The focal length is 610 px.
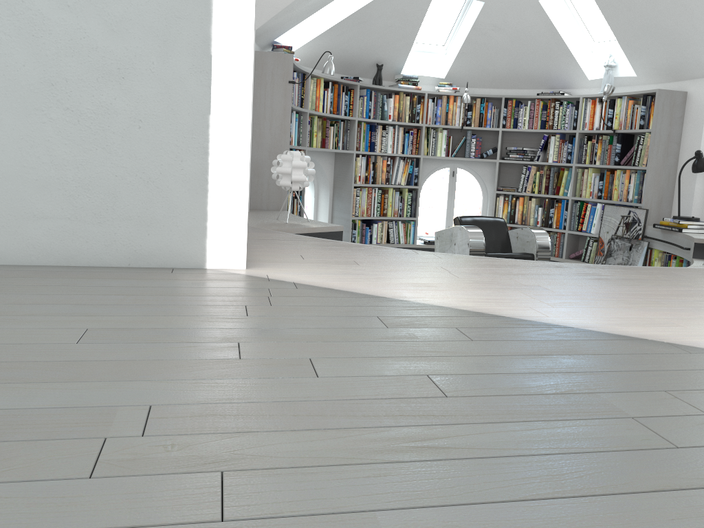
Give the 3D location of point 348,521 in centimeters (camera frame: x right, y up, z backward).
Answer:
(-1, -37, -83)

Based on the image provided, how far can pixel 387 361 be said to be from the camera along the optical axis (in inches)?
59.0

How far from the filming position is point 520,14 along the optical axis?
6542 mm

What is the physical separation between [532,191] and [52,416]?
6.90 m

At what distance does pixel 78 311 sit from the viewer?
1780mm

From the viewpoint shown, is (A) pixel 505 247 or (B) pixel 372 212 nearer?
(A) pixel 505 247

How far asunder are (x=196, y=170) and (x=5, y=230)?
0.77 meters

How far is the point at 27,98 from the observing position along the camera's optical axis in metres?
2.31

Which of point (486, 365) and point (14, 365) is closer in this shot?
point (14, 365)

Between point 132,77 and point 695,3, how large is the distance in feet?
15.8

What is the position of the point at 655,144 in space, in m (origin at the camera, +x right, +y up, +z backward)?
(3.06, 1.02, -6.15)

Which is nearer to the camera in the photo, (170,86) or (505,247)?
(170,86)

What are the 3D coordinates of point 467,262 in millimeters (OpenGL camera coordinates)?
(590, -88, -3105)

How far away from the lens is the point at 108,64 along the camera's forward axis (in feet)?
7.74

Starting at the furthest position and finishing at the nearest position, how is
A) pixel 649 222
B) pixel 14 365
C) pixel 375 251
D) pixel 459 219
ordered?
pixel 649 222 → pixel 459 219 → pixel 375 251 → pixel 14 365

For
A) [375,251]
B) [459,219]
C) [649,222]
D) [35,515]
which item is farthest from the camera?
[649,222]

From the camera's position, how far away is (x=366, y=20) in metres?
6.37

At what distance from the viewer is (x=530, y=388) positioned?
137cm

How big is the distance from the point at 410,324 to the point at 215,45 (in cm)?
139

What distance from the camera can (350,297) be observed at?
2.18m

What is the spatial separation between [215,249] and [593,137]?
5551 mm

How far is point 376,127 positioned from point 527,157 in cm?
186

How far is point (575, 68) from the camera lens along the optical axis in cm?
695
